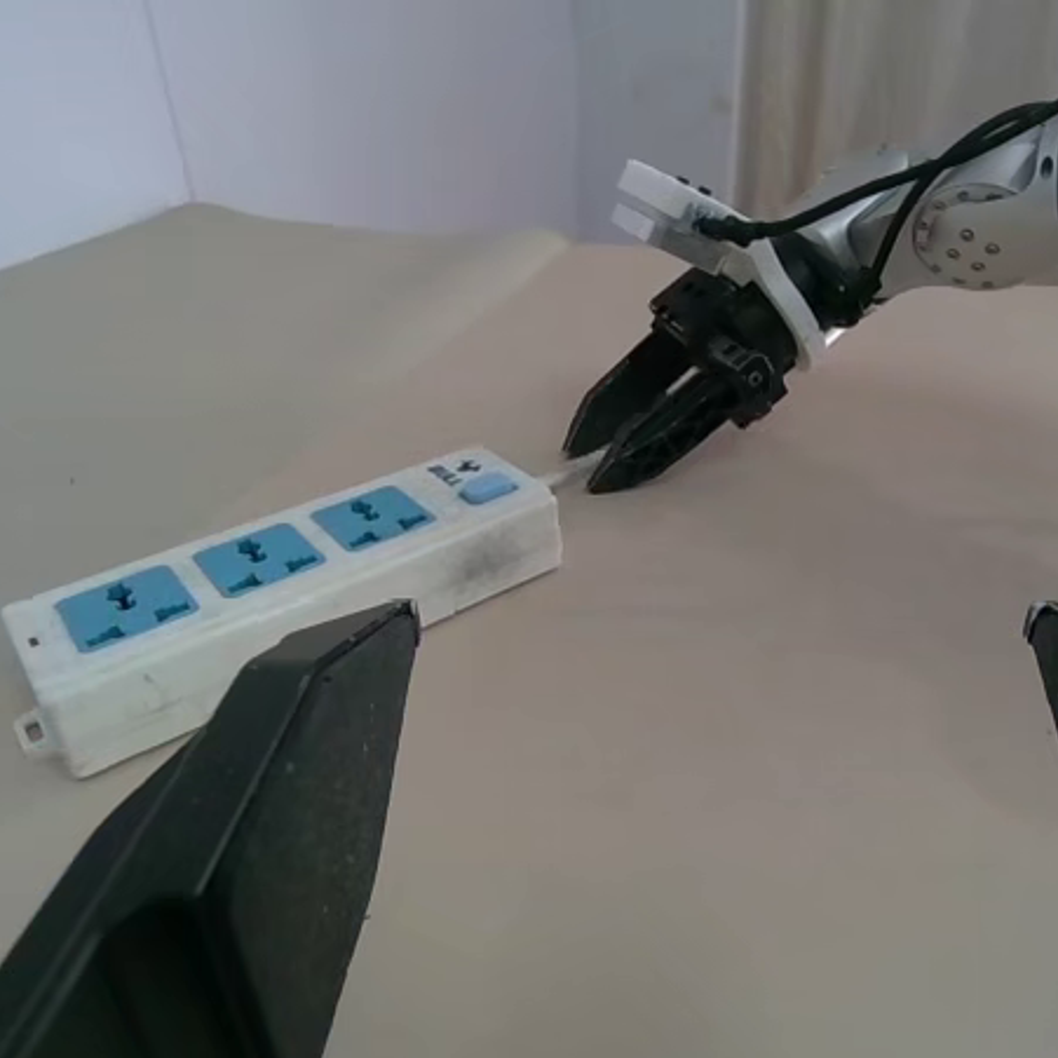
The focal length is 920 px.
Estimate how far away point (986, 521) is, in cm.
38.1
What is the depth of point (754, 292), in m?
0.38
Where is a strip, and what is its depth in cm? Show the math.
Location: (270, 589)
Endpoints: (33, 695), (557, 515)
Size in the image = sqrt((557 - 33)^2 + (695 - 515)^2) = 554 px
Actual size: about 17.3 cm
Depth = focal length * actual size / size in the image = 920 * 17.3 / 554 = 28.7 cm
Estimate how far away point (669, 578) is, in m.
0.35
